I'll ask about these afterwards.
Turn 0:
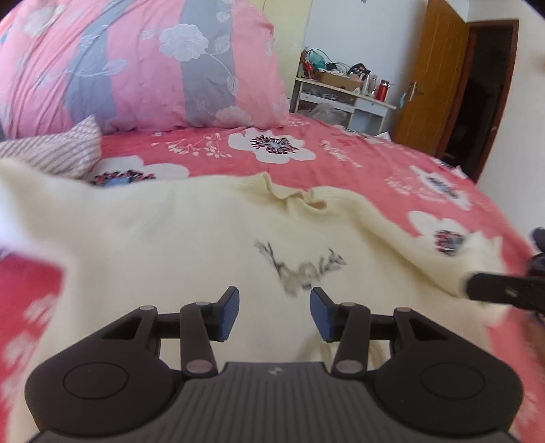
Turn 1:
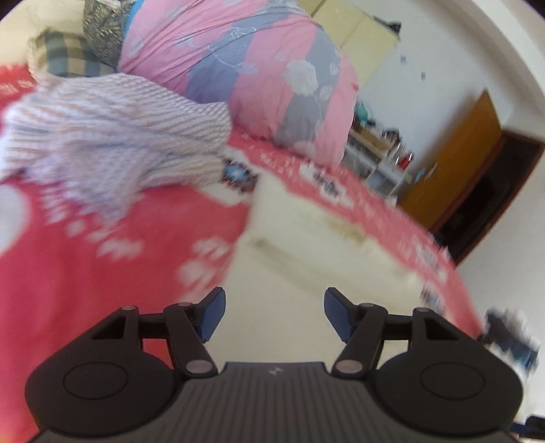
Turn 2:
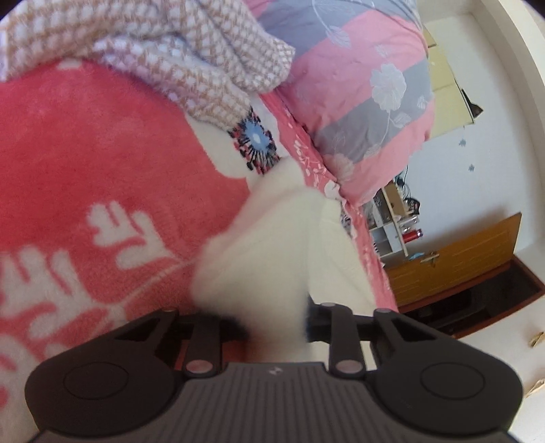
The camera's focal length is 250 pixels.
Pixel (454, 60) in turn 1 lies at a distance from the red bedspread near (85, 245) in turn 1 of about 316.0 cm.
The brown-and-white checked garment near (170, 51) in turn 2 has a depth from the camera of 14.1 cm.
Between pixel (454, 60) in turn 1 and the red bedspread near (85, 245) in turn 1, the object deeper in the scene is pixel (454, 60) in turn 1.
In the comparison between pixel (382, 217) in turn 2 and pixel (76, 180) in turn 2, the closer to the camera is pixel (76, 180) in turn 2.
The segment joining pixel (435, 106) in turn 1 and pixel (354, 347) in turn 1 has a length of 290.1 cm.
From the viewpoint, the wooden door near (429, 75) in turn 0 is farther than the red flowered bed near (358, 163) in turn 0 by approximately 95.2 cm.
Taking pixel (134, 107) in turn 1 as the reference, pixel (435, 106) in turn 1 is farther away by 180.2 cm.
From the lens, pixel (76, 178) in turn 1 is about 19.3 cm away.
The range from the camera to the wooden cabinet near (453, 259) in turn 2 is 198.8 cm.
